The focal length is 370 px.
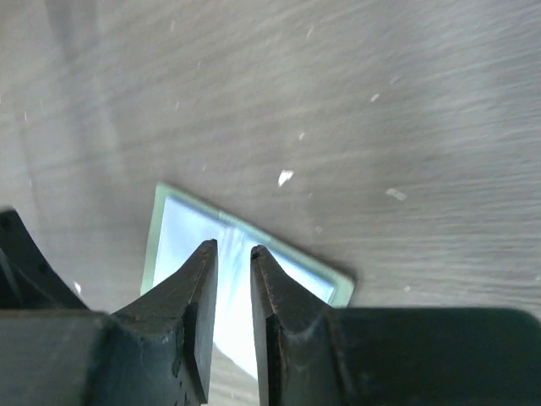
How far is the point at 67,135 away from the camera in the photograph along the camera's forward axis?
32.9 centimetres

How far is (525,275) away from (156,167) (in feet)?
0.775

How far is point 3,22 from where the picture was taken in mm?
349

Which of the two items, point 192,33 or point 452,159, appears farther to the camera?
point 192,33

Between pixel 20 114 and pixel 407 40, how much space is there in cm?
37.9

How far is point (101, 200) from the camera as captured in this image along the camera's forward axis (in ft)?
1.054

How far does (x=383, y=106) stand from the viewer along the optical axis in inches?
7.47

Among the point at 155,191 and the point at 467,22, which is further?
the point at 155,191

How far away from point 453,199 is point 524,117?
4.4cm

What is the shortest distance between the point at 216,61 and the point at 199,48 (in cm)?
1.7

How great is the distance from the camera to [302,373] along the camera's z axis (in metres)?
0.051

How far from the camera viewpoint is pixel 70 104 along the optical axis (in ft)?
1.045

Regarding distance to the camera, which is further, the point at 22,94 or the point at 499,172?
the point at 22,94

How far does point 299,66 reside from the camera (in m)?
0.207

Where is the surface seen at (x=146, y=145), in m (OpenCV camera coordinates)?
(-0.097, -0.045, 0.279)

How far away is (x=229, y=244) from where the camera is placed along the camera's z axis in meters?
0.255

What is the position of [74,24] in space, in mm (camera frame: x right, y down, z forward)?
(-166, -151, 296)
